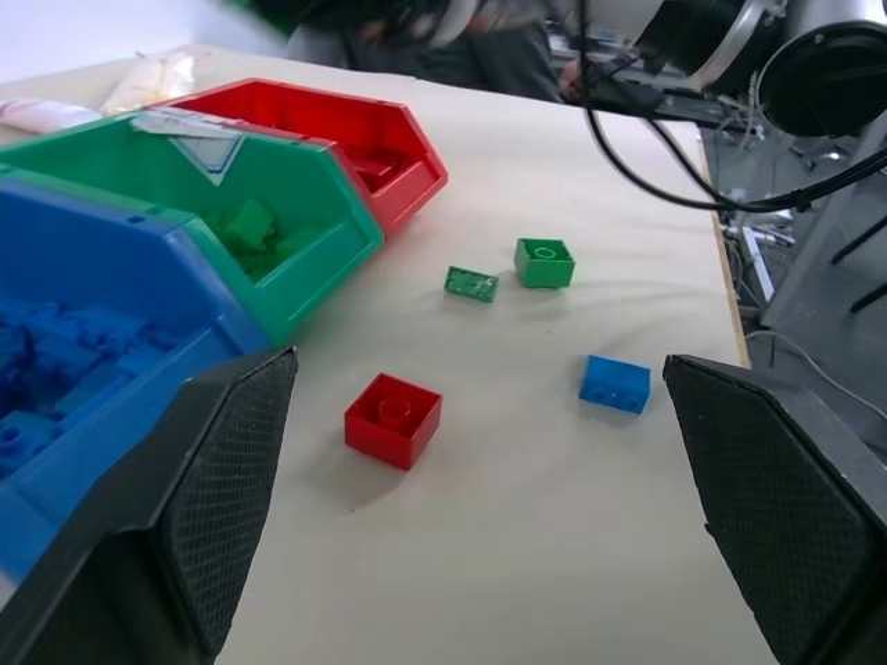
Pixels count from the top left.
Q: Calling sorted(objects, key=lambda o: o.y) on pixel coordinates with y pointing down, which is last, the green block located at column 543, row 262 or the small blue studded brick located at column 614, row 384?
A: the small blue studded brick
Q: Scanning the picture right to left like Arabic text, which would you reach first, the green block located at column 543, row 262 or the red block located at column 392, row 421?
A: the green block
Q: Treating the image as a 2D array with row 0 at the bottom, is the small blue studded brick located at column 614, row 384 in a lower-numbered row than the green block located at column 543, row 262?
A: yes
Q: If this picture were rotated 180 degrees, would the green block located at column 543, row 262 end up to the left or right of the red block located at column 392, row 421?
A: left
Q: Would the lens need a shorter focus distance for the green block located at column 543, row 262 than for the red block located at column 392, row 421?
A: no
